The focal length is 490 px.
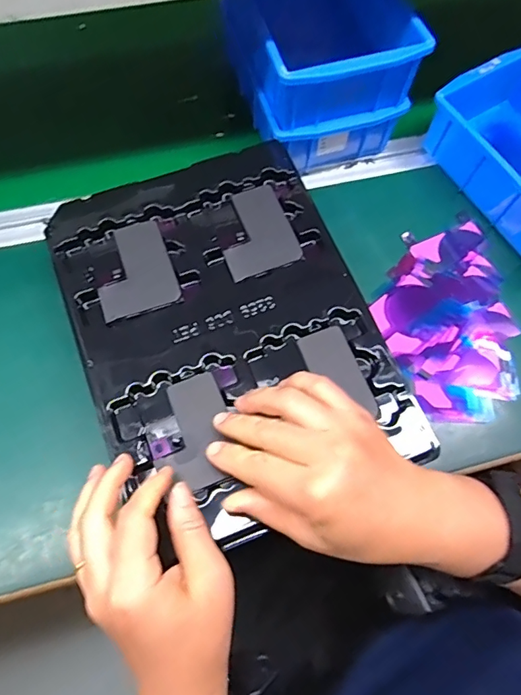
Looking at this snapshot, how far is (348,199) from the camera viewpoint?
490 millimetres

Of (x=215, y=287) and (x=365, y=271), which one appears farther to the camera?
(x=365, y=271)

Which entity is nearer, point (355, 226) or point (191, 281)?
point (191, 281)

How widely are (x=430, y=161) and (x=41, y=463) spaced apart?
468 millimetres

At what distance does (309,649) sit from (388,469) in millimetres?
249

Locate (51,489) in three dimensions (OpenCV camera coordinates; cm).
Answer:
(-16.4, 11.2, 38.2)

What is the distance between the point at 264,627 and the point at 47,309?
13.19 inches

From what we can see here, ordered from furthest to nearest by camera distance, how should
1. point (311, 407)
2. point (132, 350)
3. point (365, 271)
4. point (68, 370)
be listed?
point (365, 271), point (68, 370), point (132, 350), point (311, 407)

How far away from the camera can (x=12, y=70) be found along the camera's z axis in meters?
0.588

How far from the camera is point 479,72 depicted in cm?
45.9

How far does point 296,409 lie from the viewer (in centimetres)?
28.9

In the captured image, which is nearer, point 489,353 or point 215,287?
point 215,287

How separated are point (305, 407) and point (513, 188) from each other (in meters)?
0.308

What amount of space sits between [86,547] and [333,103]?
387mm

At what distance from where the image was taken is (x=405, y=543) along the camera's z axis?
0.280 metres

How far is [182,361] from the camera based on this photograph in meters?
0.352

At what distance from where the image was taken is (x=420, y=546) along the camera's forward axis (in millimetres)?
281

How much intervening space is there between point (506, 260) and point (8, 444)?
478mm

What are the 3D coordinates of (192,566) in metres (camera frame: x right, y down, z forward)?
(-0.039, 0.125, 0.278)

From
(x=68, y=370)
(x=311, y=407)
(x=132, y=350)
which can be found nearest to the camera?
(x=311, y=407)

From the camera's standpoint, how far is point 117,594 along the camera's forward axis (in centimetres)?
25.2

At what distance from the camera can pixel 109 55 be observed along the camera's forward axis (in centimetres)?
58.2

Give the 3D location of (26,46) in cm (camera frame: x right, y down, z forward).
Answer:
(-27.7, -35.7, 57.7)
